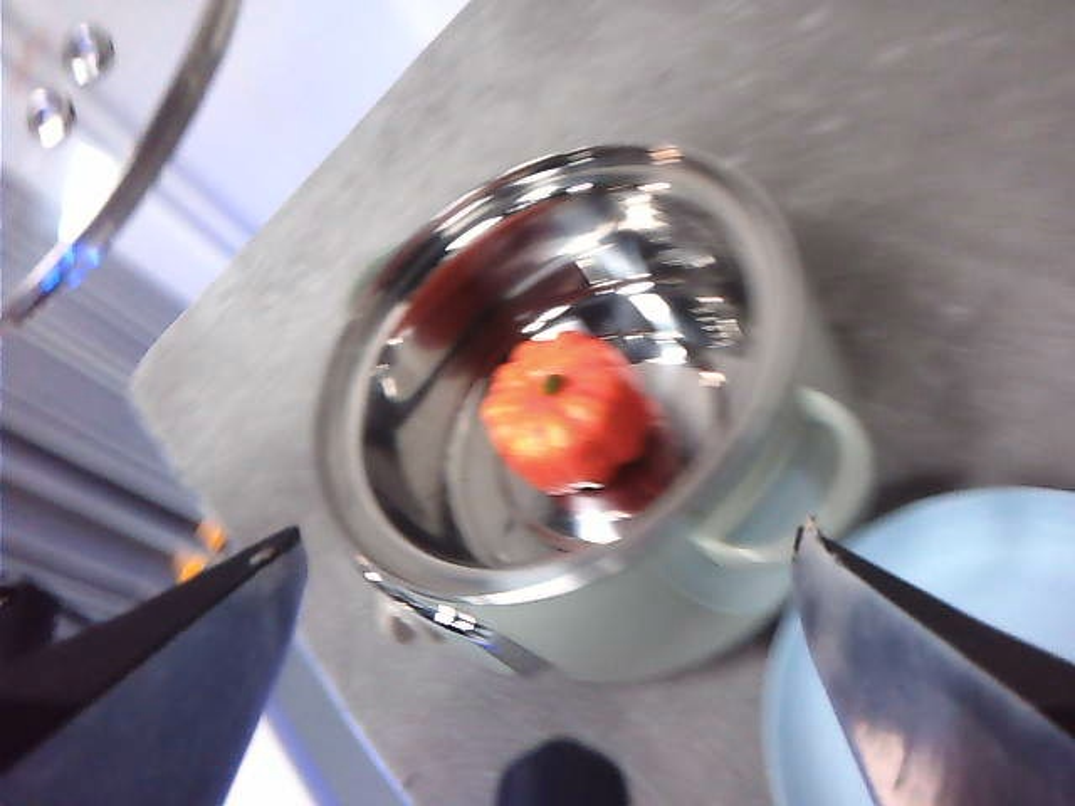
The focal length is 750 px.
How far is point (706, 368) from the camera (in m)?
0.42
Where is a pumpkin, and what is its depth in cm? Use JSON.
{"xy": [565, 407], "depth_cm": 34.8}
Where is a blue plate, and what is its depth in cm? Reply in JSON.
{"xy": [991, 553], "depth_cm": 32.8}
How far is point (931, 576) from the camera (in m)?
0.34
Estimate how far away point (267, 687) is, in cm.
11.2
